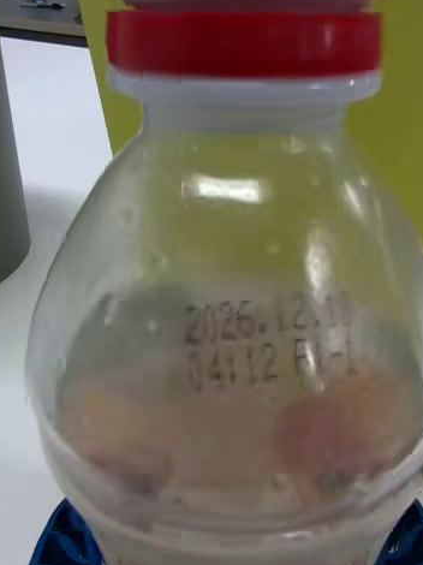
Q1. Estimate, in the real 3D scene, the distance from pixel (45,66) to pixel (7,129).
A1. 60.0 cm

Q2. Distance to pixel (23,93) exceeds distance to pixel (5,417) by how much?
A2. 48.0 cm

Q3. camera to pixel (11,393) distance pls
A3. 26.4 cm

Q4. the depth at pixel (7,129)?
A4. 33.9 cm

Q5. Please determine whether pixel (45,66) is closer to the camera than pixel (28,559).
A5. No

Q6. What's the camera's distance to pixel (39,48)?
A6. 98.1 cm

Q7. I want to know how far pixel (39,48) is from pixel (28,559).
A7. 101.3 cm

